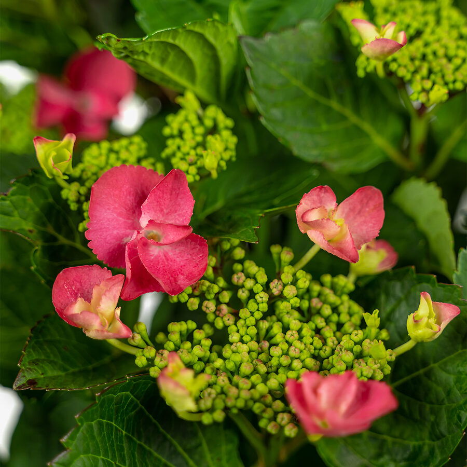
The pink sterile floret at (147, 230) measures 4 centimeters across.
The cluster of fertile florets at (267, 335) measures 7 centimeters across.
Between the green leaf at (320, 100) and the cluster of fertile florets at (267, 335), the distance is 9 centimeters.
